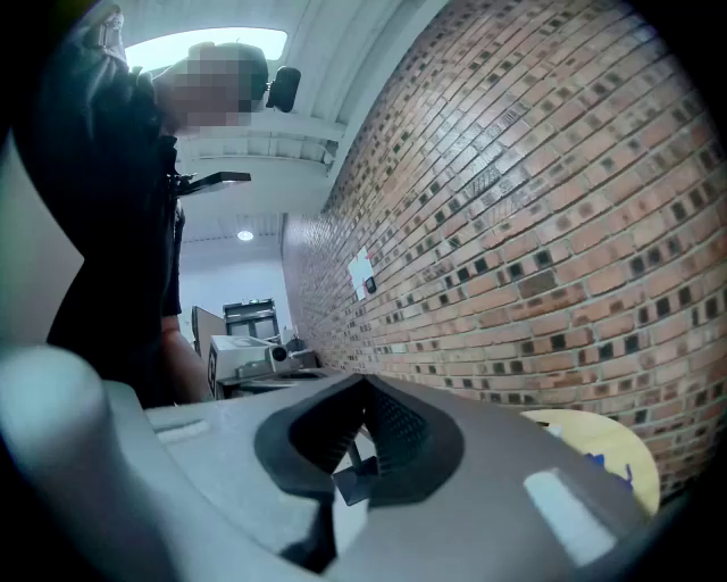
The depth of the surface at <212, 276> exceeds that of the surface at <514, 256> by 15.0 feet.
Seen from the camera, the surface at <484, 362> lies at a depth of 1.8 feet.
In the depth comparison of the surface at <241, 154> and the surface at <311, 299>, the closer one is the surface at <241, 154>.
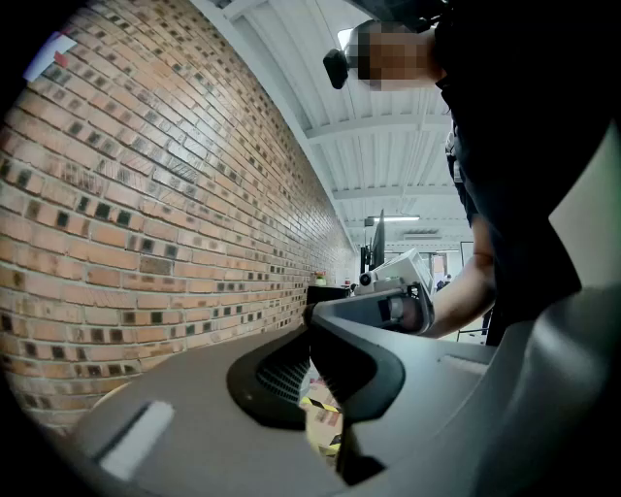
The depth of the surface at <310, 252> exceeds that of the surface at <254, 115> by 3.1 feet.
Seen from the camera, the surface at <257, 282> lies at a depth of 2.8 feet.
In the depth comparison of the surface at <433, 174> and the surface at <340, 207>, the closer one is the surface at <433, 174>.
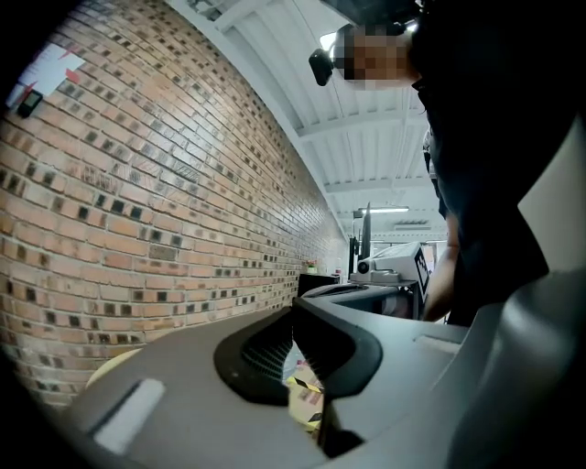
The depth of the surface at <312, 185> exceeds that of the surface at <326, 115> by 2.2 feet.
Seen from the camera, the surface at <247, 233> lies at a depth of 2.9 feet.
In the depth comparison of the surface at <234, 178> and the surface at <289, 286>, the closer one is the surface at <234, 178>.
